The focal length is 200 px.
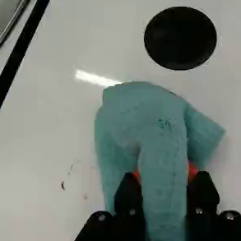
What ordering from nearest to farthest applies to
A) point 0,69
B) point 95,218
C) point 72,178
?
point 95,218 < point 72,178 < point 0,69

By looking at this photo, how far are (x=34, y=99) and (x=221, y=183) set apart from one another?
0.24 meters

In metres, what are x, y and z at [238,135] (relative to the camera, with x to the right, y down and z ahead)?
(0.127, 0.016, 0.190)

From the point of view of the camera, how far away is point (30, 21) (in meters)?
0.37

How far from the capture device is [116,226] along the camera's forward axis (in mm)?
119

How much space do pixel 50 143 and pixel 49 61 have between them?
0.10m

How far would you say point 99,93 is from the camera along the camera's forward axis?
0.24 m

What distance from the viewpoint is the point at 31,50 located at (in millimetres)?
283

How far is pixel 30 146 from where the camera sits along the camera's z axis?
24.7 centimetres

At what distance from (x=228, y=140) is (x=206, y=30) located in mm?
139

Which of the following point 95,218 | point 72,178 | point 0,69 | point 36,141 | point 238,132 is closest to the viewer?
point 95,218

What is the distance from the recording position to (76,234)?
208mm

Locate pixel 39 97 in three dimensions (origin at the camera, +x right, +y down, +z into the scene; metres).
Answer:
(-0.093, -0.027, 0.262)

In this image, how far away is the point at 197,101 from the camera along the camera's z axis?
0.21 meters

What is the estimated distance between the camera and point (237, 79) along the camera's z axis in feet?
0.68

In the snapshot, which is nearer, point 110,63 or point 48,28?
point 110,63

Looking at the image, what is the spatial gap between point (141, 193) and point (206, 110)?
4.99 inches

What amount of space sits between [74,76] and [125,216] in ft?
0.61

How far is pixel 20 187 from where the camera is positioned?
0.24m

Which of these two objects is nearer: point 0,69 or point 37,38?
point 37,38

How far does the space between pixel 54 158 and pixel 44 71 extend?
110 mm

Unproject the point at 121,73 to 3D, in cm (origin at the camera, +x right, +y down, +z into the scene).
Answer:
(0.2, -5.6, 24.5)

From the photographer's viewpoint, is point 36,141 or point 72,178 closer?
point 72,178
